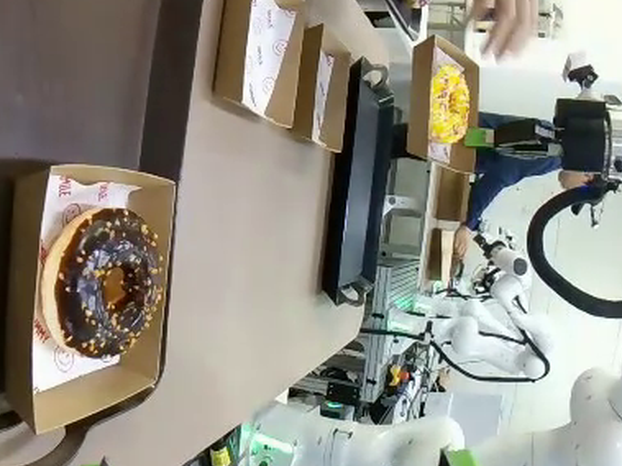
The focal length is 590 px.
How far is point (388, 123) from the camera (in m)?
1.115
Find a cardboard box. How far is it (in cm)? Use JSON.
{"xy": [314, 41], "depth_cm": 65.4}
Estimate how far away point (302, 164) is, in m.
0.742
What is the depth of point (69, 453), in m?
0.317
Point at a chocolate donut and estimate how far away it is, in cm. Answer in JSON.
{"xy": [102, 271], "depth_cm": 32.7}
